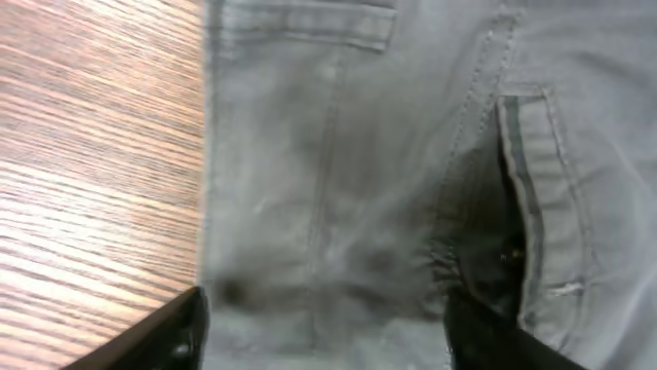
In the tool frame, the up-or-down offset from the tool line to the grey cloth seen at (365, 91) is 2 inches up.
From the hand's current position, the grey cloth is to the right.
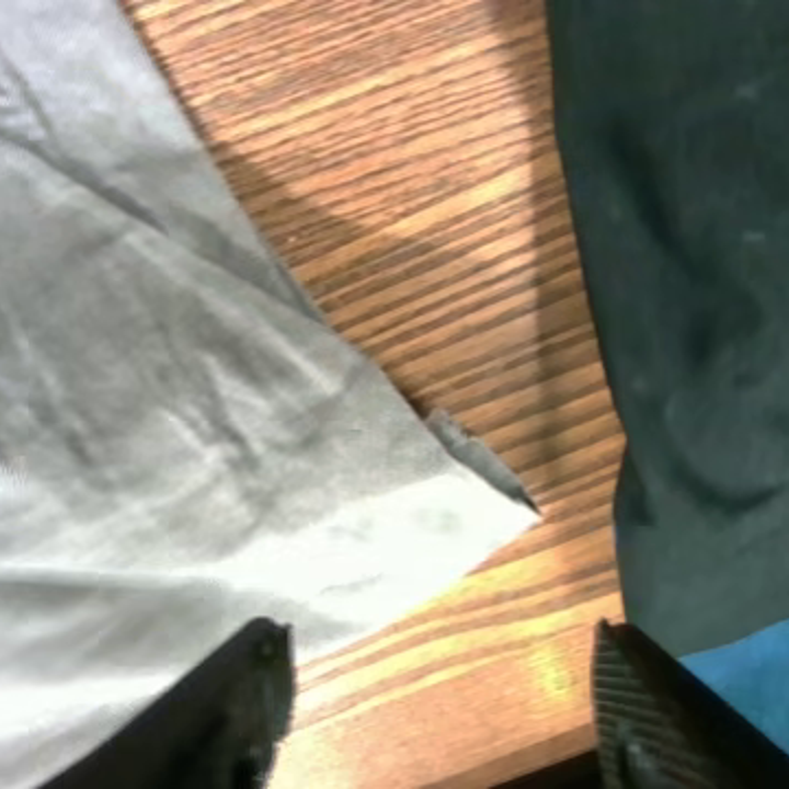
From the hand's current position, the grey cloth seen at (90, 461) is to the left.
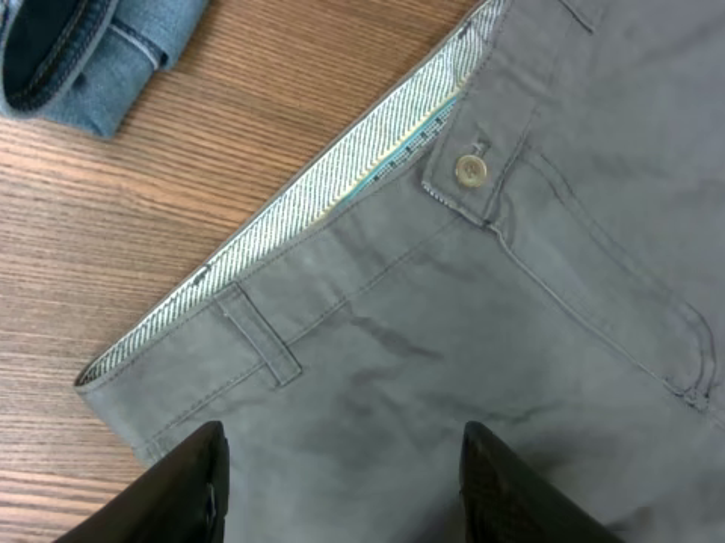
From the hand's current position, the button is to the right.
